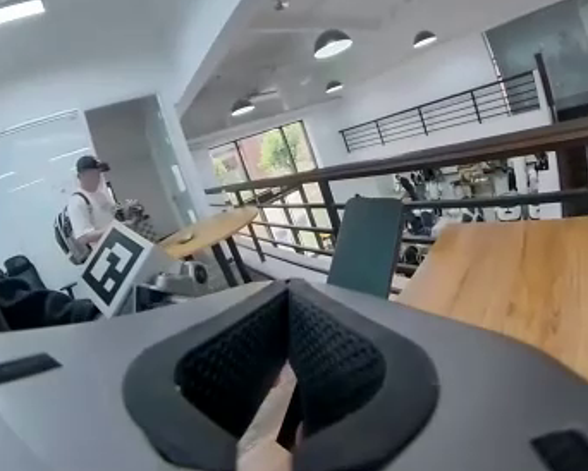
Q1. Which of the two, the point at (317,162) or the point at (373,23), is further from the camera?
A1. The point at (317,162)

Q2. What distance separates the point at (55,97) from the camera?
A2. 1.61 m

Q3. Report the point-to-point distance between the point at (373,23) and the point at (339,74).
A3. 1.60 m

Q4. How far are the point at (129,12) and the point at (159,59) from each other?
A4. 0.62 m

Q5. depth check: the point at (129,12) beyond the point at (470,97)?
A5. No

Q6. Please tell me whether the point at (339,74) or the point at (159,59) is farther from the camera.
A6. The point at (339,74)

